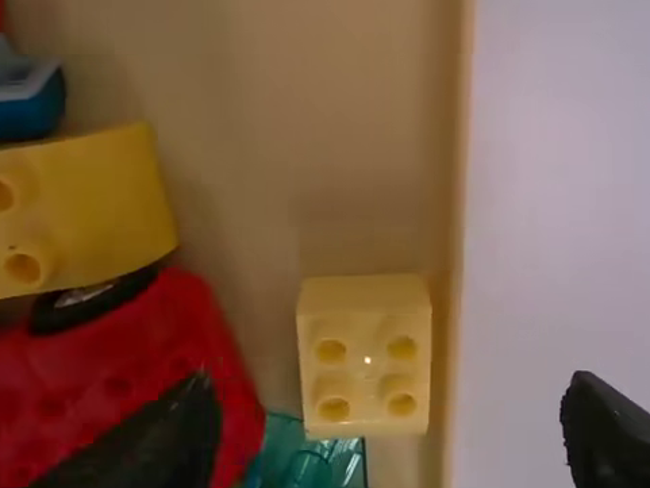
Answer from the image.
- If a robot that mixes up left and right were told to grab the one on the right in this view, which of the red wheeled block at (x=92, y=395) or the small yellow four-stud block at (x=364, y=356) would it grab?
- the red wheeled block
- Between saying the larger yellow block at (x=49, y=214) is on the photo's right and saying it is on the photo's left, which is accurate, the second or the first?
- the second
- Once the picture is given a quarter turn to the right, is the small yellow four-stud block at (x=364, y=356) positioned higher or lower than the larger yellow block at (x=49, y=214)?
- lower
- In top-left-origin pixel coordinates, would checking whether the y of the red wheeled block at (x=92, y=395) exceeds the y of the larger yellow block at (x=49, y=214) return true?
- yes
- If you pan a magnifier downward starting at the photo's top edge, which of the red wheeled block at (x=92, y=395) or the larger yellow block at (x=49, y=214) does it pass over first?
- the larger yellow block
